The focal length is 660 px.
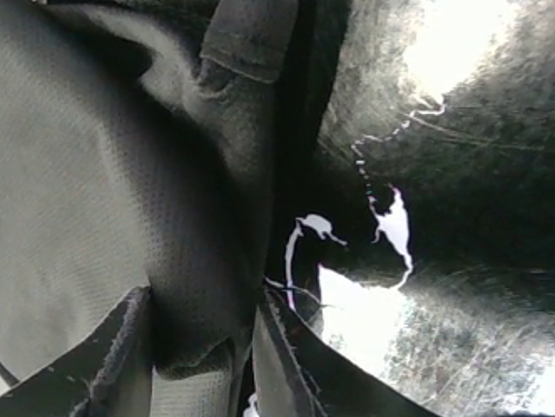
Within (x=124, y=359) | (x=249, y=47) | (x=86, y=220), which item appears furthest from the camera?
(x=86, y=220)

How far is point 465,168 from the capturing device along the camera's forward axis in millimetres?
112

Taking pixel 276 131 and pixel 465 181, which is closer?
pixel 465 181

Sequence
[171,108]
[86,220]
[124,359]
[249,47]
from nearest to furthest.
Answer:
[124,359]
[249,47]
[171,108]
[86,220]

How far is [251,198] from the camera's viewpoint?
139 millimetres

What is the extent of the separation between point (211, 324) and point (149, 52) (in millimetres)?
61

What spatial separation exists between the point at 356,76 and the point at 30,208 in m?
0.112

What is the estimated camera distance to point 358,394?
0.087m

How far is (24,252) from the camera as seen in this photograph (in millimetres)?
206

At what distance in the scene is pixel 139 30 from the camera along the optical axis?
0.139 m

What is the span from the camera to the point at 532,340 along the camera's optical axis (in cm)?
12.0

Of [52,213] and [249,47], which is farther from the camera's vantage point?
[52,213]

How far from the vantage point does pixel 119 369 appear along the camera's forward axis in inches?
3.74

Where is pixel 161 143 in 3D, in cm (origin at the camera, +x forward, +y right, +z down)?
(13.9, -2.5, -1.4)

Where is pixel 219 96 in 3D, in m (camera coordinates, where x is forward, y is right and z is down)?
(0.127, -0.011, -0.022)

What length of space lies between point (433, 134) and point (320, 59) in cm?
2.5

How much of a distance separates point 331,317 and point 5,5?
112 millimetres

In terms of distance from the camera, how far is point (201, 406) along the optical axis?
183mm

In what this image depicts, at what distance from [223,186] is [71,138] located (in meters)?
0.041

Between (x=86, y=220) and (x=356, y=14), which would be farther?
(x=86, y=220)

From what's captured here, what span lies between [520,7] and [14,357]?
0.808 ft

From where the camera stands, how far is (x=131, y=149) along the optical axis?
0.139 metres

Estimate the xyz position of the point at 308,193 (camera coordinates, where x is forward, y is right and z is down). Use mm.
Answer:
(141, 6, -3)
